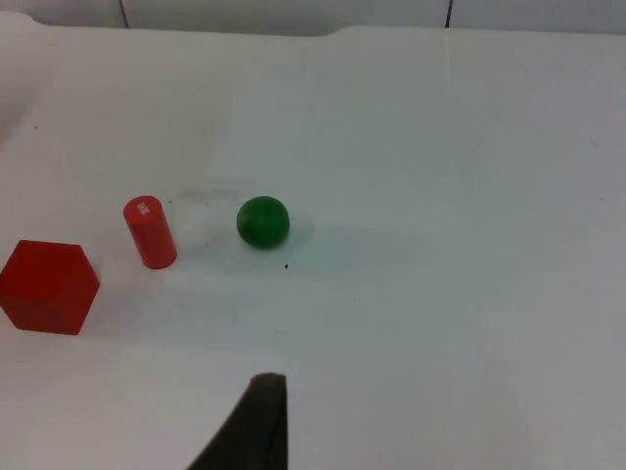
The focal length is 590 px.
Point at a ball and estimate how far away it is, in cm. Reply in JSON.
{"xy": [263, 222], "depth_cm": 48.6}
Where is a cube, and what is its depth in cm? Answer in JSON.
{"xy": [47, 286], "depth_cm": 42.5}
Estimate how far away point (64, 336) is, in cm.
45.5
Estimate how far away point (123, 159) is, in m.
0.58
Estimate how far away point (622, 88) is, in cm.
65.1
